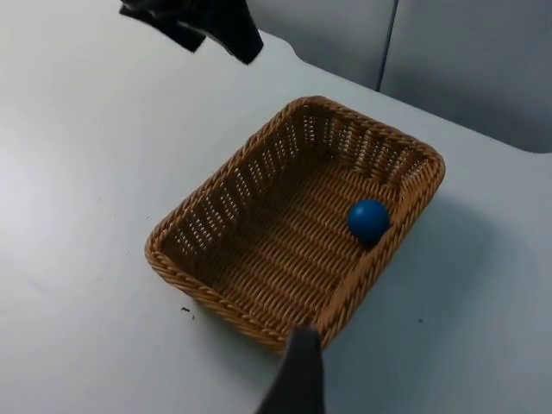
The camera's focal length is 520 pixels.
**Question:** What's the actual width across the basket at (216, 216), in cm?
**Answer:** 19.2 cm

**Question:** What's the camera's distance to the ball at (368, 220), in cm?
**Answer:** 53.2 cm

